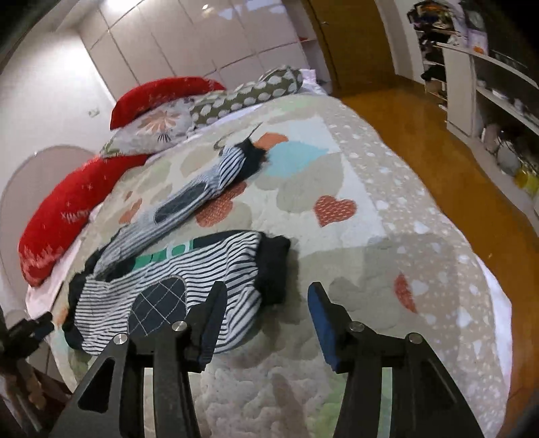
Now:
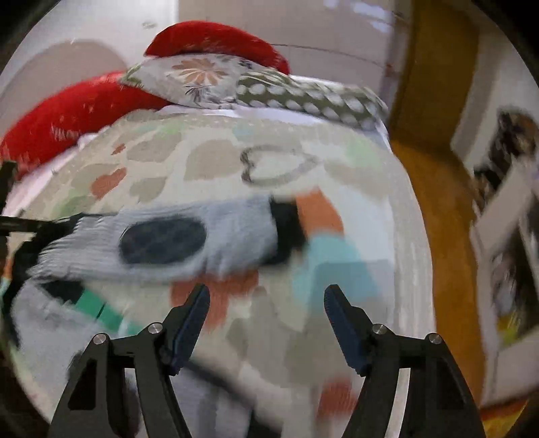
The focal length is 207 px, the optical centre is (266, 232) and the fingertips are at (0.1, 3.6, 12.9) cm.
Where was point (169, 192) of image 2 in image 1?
[177, 186]
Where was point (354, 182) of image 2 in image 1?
[290, 118]
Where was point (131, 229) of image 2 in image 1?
[160, 209]
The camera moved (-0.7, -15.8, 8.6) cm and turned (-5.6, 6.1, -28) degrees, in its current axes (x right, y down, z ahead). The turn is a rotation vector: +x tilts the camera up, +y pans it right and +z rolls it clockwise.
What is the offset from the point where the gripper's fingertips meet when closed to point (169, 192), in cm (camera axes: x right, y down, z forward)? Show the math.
Match in image 1: (177, 186)
Lens distortion: too large to triangulate
Estimated depth ≈ 27.6 cm
Right of the camera ≈ -14.1 cm
Down from the camera ≈ -5.7 cm
From the fingertips = (right, down, depth) - fingertips = (-14.1, -5.7, 27.6) - (0.1, 3.6, 12.9) = (-14.2, -9.3, 14.7) cm
Would the fingertips close on that exact spot? no
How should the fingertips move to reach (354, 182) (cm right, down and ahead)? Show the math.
Match in image 1: (290, 118)
Lens distortion: too large to triangulate
Estimated depth ≈ 28.8 cm
Right of the camera ≈ 13.4 cm
Down from the camera ≈ -7.6 cm
From the fingertips = (right, down, depth) - fingertips = (13.4, -7.6, 28.8) - (0.1, 3.6, 12.9) = (13.3, -11.2, 15.9) cm
Would the fingertips close on that exact spot? no
